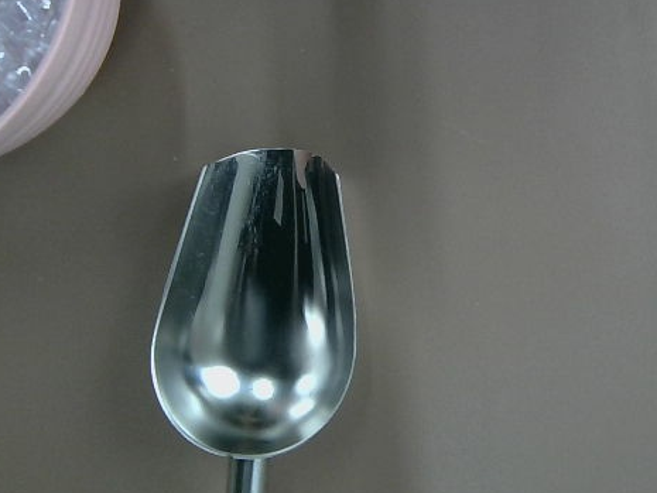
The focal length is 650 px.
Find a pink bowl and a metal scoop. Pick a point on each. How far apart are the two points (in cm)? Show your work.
Pink bowl: pixel (69, 64), depth ≈ 27.5 cm
Metal scoop: pixel (252, 351), depth ≈ 31.3 cm
Difference across the image ≈ 14.7 cm
Depth difference = 31.3 − 27.5 = 3.8 cm
Straight-line distance = √(difference across the image² + depth difference²) = √(14.7² + 3.8²) = 15.2 cm
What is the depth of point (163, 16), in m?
0.353
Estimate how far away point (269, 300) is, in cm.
31.8
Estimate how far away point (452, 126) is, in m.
0.343
